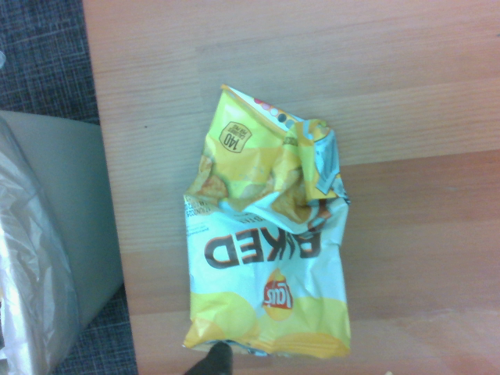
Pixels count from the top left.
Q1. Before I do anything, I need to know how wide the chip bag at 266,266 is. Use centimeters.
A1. 9.1 centimeters

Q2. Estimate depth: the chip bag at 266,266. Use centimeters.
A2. 26.5 centimeters

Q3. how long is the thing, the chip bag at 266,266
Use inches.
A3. 5.5 inches

